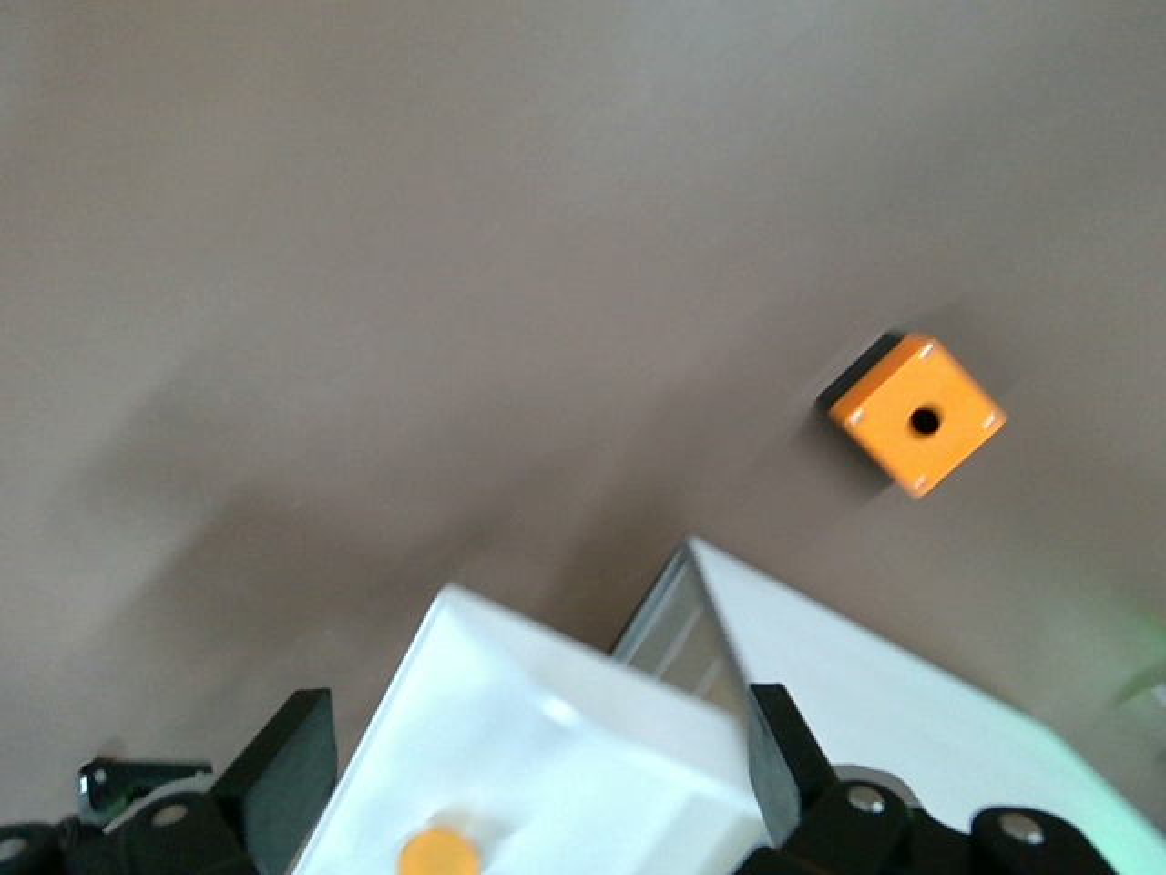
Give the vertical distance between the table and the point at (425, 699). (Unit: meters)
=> 0.225 meters
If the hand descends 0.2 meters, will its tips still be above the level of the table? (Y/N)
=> Y
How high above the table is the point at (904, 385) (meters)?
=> 0.062 meters
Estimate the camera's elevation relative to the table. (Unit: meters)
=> 0.499 meters
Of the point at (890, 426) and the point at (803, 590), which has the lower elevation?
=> the point at (803, 590)
